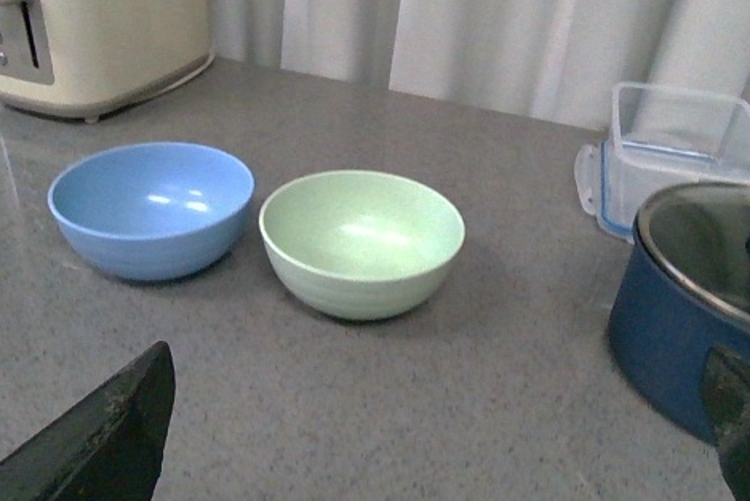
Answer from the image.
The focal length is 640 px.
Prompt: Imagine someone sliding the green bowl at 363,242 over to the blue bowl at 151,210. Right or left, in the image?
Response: left

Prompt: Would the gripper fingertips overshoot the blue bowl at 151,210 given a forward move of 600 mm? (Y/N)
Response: Y

